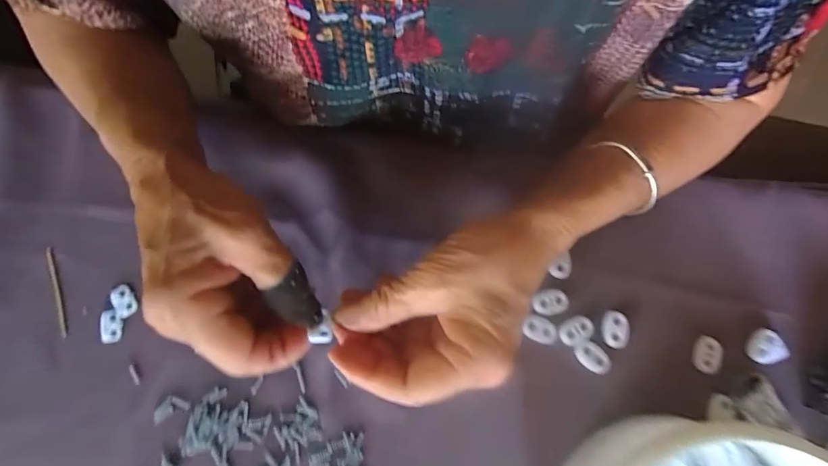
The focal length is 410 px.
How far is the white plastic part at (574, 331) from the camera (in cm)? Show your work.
Endpoints: (558, 331), (594, 331)
True span ~ 2.3 cm
Span in the image = 594 - 558 = 36 px
Distance from the camera = focal length * true span / span in the image = 410 * 2.3 / 36 = 26.2 cm
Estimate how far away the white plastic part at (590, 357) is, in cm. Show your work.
Endpoints: (577, 344), (608, 371)
True span ~ 2.7 cm
Span in the image = sqrt((608 - 577)**2 + (371 - 344)**2) = 41 px
Distance from the camera = focal length * true span / span in the image = 410 * 2.7 / 41 = 27.0 cm
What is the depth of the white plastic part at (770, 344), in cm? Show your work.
Endpoints: (744, 350), (789, 350)
True span ~ 2.9 cm
Span in the image = 789 - 744 = 45 px
Distance from the camera = focal length * true span / span in the image = 410 * 2.9 / 45 = 26.4 cm
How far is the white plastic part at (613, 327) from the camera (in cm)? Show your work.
Endpoints: (615, 310), (615, 349)
True span ~ 2.5 cm
Span in the image = 349 - 310 = 39 px
Distance from the camera = focal length * true span / span in the image = 410 * 2.5 / 39 = 26.3 cm
